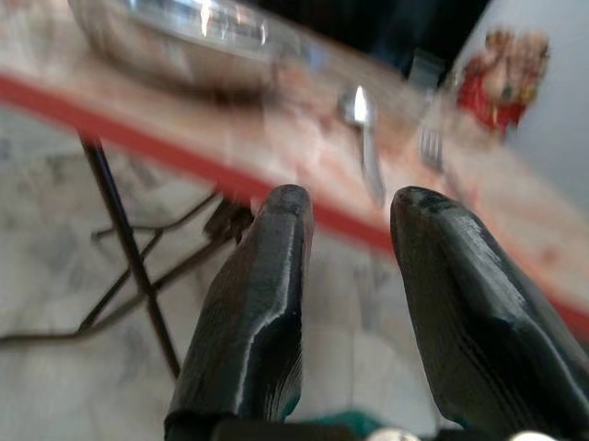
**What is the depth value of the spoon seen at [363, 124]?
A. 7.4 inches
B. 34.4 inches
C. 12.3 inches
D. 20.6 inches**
C

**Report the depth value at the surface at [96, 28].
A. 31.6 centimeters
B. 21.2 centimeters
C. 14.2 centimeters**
B

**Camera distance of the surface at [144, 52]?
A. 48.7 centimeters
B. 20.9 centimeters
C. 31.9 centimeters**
B

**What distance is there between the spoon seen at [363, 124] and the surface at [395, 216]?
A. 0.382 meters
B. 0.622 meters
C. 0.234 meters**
C

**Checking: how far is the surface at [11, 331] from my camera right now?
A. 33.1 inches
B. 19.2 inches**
A

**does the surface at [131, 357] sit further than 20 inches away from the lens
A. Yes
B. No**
A

